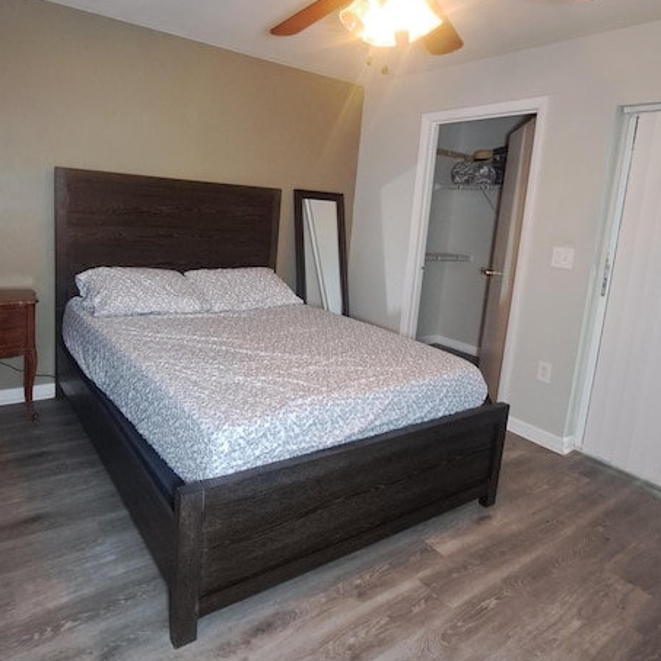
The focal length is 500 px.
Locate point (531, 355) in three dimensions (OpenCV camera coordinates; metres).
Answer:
(1.22, 0.14, 3.16)

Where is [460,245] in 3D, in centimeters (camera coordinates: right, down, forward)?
(126, -84, 495)

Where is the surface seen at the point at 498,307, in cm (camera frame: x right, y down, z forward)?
(110, -16, 339)

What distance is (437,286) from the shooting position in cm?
517

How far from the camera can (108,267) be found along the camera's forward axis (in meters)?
3.00

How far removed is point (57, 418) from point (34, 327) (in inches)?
22.3

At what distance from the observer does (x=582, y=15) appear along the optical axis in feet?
8.07

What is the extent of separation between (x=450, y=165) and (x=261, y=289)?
8.24ft

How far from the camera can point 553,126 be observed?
2912mm

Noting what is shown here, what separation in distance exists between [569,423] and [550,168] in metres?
1.49

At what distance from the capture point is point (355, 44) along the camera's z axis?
10.1 ft

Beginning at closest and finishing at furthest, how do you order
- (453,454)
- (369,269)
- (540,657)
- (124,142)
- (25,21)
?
(540,657)
(453,454)
(25,21)
(124,142)
(369,269)

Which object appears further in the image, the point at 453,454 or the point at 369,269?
the point at 369,269

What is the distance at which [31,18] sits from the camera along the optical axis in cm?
257

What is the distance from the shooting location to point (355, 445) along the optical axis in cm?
182

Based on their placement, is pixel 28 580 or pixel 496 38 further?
pixel 496 38

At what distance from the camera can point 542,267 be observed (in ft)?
10.0

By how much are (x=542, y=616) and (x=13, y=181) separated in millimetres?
3242

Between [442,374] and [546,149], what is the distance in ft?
5.46

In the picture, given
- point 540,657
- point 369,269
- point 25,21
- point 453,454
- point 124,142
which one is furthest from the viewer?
point 369,269

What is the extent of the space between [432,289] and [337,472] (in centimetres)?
365

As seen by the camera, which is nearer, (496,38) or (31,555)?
(31,555)

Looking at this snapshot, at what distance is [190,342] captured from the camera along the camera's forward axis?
92.7 inches
